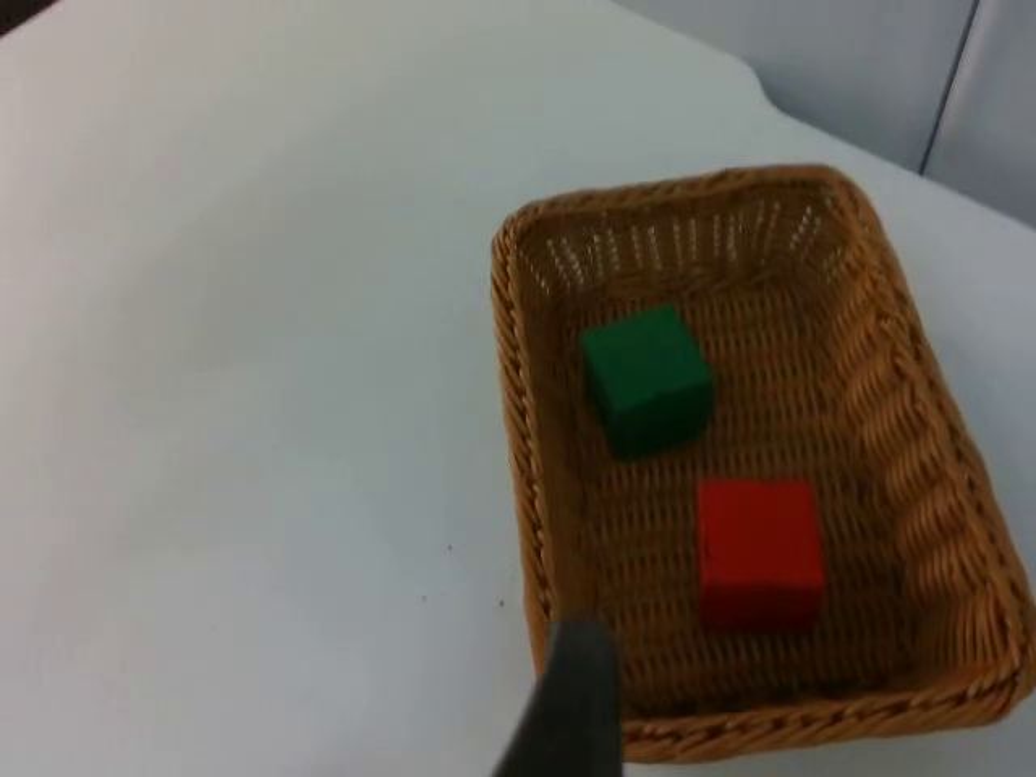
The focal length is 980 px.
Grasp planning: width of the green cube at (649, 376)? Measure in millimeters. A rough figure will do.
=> 61
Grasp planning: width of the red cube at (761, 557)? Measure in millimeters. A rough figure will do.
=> 49
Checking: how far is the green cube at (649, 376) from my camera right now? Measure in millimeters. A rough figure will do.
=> 460
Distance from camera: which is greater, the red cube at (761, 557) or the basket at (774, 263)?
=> basket
